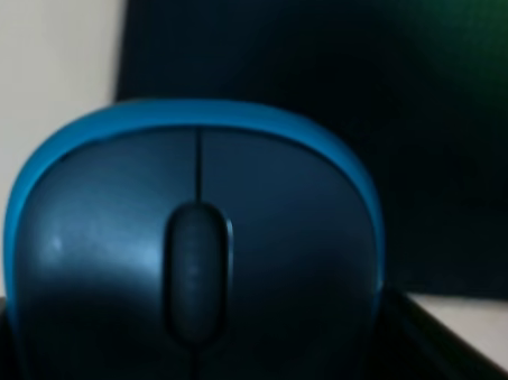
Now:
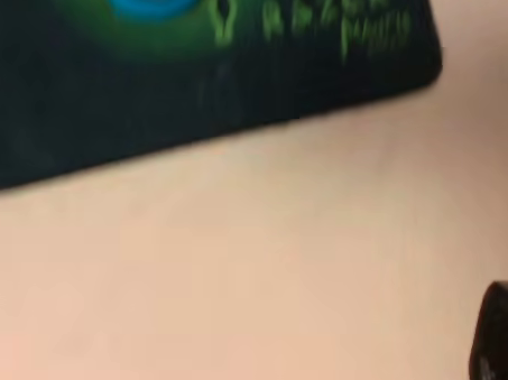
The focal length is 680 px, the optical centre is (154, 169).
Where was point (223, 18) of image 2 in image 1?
out of view
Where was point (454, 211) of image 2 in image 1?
out of view
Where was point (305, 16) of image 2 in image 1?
out of view
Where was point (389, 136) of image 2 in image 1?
out of view
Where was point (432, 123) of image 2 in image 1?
out of view
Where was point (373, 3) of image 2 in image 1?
out of view
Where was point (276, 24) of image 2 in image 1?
out of view
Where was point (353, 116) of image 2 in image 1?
out of view
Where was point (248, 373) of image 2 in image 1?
out of view
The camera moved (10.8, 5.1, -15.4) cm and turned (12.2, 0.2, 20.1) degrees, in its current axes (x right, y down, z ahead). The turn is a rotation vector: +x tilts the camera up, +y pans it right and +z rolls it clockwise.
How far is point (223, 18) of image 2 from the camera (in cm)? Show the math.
In image 1: out of view, so can't triangulate
Depth by eye: about 38.0 cm
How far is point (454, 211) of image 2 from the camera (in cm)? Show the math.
In image 1: out of view, so can't triangulate
Depth by eye: about 39.9 cm
